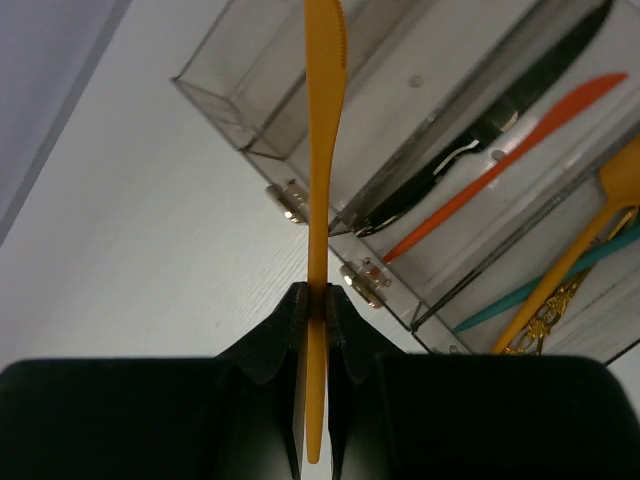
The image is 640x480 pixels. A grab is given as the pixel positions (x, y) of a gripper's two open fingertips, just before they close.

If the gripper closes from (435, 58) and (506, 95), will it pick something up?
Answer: No

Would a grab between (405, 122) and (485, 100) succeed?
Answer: No

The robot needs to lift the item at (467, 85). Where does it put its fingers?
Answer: [[428, 87], [475, 117]]

